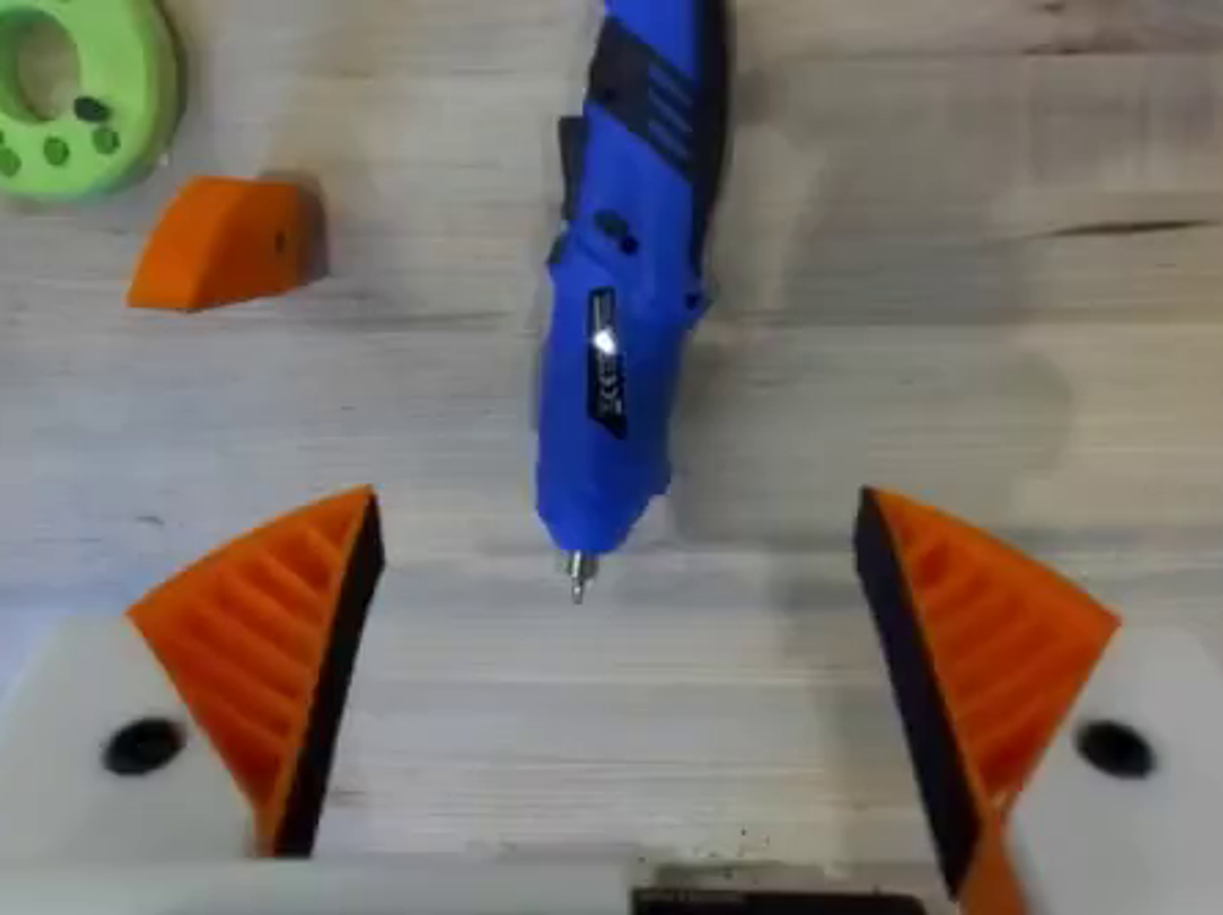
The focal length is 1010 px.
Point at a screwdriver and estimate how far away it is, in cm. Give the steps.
Position in the image: (619, 303)
Edges: (551, 289), (704, 302)
Size in pixels = sqrt((704 - 551)**2 + (302 - 289)**2) = 154 px
True size ~ 5.2 cm
Depth = focal length * true size / size in pixels = 1010 * 5.2 / 154 = 34.1 cm
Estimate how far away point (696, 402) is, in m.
0.382
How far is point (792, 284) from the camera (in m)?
0.368
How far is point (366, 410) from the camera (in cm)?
39.1
